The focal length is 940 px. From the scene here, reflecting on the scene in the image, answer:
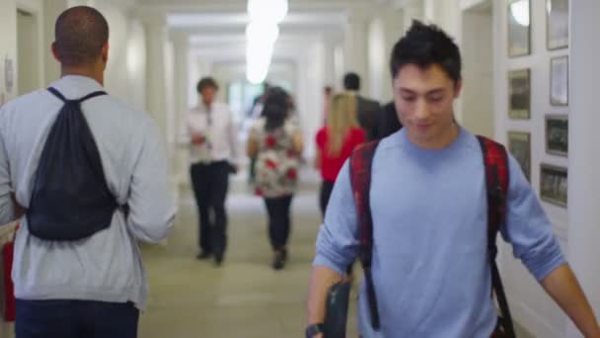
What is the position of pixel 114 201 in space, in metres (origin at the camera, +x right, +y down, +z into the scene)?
(-0.53, 0.09, 2.66)

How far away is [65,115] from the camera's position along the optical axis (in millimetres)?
2605

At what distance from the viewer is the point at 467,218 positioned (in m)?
2.08

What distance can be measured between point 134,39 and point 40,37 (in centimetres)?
466

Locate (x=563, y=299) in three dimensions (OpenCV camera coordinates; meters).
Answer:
(0.60, 0.30, 2.14)

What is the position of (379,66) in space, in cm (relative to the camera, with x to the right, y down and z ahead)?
(92, -118, 1082)

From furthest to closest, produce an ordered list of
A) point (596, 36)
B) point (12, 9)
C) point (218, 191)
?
point (218, 191)
point (12, 9)
point (596, 36)

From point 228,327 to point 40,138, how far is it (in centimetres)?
342

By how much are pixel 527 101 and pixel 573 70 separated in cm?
143

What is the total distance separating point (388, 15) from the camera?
35.8 ft

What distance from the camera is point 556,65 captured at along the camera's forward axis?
5.00 m

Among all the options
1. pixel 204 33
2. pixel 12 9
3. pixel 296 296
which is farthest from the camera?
pixel 204 33

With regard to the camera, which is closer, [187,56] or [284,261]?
[284,261]

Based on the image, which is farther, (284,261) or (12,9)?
(284,261)

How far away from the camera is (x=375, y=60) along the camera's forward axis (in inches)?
442

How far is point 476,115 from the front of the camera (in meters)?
7.29

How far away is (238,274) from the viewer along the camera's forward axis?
25.4 ft

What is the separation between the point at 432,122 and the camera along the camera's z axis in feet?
6.79

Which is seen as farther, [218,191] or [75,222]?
[218,191]

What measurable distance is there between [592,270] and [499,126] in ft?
7.33

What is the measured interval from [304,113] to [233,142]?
1967 cm

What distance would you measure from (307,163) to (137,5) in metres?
13.0

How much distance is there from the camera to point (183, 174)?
57.6 ft
